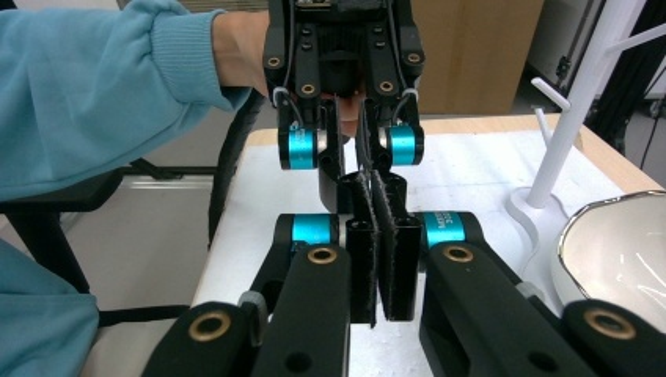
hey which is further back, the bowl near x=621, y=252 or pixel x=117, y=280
pixel x=117, y=280
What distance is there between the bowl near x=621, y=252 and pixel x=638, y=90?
1173 millimetres
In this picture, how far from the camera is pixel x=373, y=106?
150 millimetres
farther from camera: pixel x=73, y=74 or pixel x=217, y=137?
pixel x=217, y=137
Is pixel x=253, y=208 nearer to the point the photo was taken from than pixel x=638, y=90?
yes
